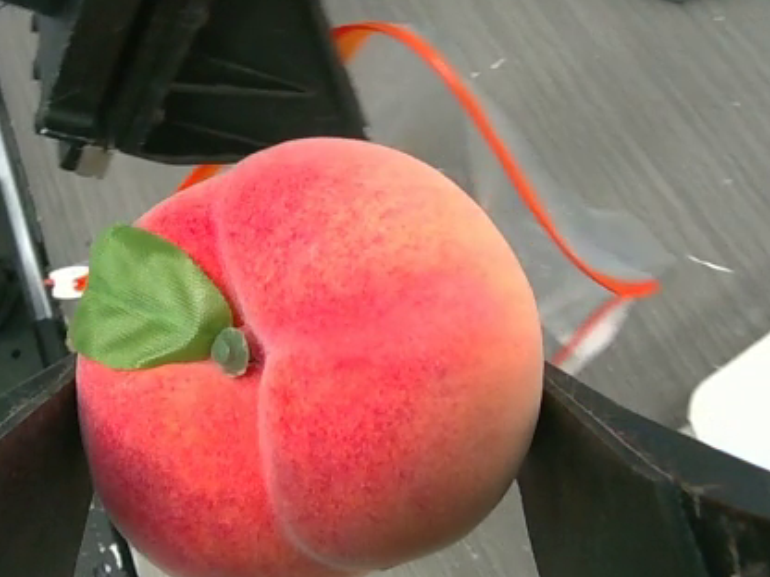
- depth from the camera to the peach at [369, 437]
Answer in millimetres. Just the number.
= 98
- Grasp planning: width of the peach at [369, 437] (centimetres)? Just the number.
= 7
